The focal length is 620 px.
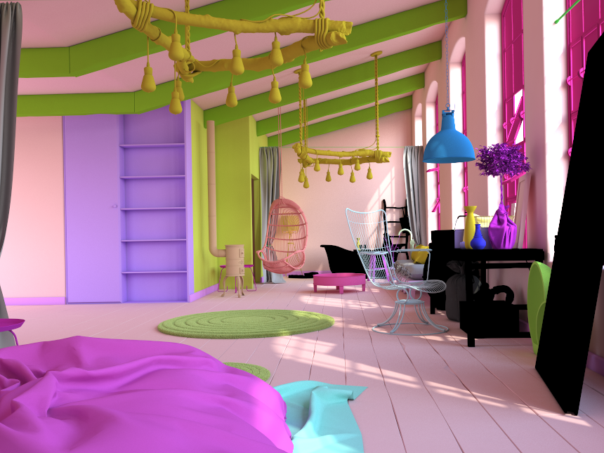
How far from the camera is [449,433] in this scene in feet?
9.75

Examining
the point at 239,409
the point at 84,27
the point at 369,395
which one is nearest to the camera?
the point at 239,409

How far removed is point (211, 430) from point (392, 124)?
12.9 meters

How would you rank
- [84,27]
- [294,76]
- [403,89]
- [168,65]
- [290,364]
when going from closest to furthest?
[290,364]
[84,27]
[168,65]
[294,76]
[403,89]

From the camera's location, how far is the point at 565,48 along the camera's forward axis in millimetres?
5228

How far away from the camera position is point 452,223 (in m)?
9.58

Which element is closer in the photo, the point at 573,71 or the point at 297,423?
the point at 297,423

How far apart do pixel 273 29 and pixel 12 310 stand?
6316 millimetres

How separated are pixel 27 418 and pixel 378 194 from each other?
1295 centimetres

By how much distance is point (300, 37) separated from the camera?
8159 mm

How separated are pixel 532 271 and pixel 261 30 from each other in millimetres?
2783

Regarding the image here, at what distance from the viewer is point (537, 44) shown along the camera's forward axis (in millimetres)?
5373

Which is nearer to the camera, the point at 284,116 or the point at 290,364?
the point at 290,364

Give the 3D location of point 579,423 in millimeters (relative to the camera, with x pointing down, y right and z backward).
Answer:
(988, 1396, -3089)

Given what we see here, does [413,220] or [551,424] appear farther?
[413,220]

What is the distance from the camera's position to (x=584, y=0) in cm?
489

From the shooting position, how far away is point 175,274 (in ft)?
31.0

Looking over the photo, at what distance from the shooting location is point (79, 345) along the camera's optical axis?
2965 mm

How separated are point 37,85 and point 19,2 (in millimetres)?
2915

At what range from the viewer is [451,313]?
668 centimetres

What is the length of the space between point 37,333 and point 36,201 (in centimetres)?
346

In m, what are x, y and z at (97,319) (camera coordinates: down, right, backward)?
(1.11, -2.44, -7.47)

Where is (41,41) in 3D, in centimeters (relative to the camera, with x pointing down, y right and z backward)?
(-183, -258, -626)
